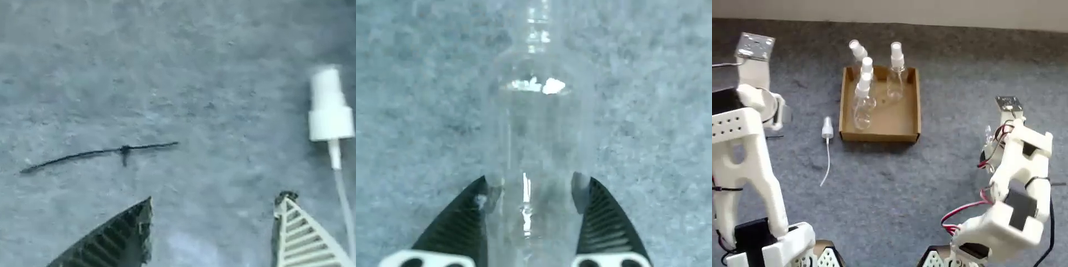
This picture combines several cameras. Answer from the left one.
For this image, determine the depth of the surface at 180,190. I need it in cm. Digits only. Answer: 24.5
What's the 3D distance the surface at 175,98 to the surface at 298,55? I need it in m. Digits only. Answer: 0.075
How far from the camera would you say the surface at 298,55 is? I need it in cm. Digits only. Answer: 23.4
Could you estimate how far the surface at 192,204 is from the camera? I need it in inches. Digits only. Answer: 9.6
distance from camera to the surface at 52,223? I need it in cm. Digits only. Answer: 25.9
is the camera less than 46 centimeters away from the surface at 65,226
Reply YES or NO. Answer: YES
